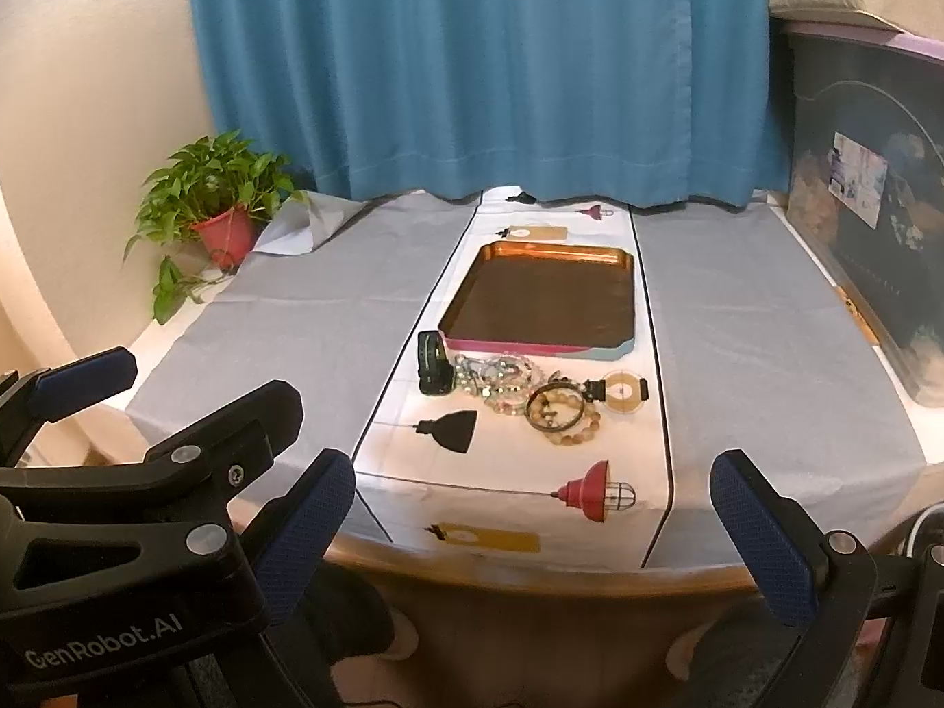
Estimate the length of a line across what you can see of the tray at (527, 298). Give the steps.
True size ≈ 25.8 cm
Opposite edges: (456, 293), (633, 305)
Size in the image = √((633 − 456)² + (305 − 293)²) = 177 px
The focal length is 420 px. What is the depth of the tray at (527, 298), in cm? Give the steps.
Depth = focal length × true size ÷ size in the image = 420 × 25.8 ÷ 177 = 61.2 cm
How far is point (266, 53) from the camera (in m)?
0.661
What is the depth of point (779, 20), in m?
0.551
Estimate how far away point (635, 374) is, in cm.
47.9
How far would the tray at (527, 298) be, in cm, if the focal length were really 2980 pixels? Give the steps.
Depth = focal length × true size ÷ size in the image = 2980 × 25.8 ÷ 177 = 434.4 cm
